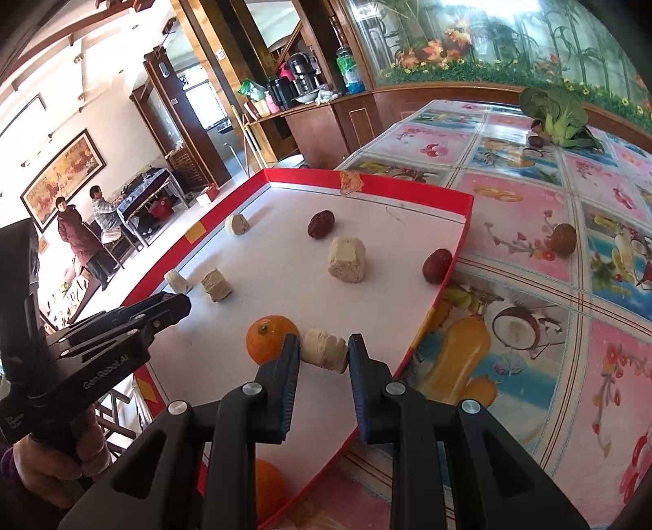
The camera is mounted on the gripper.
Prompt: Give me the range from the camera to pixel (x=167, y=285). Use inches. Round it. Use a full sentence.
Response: From where the picture was taken, pixel (x=167, y=285) is about 10 in away.

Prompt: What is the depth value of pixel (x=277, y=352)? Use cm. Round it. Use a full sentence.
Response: The estimated depth of pixel (x=277, y=352) from the camera is 13 cm.

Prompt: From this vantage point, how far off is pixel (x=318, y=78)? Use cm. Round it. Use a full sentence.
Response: In this image, the depth of pixel (x=318, y=78) is roughly 130 cm.

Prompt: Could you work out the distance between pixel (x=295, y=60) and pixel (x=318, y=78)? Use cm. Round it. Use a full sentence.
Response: Taking depth into account, pixel (x=295, y=60) and pixel (x=318, y=78) are 22 cm apart.

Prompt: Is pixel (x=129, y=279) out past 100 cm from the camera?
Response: yes

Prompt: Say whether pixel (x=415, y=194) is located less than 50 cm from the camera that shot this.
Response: yes

